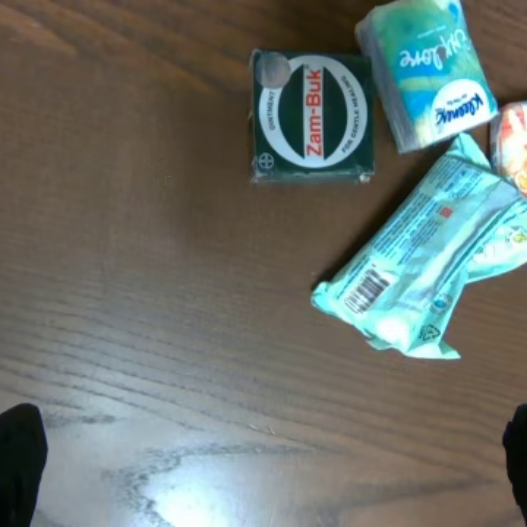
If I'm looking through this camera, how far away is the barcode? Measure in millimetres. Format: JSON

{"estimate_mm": 244}

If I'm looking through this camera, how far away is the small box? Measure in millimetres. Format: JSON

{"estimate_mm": 238}

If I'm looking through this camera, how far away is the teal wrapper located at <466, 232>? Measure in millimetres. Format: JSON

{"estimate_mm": 241}

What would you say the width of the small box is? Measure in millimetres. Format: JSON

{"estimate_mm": 62}

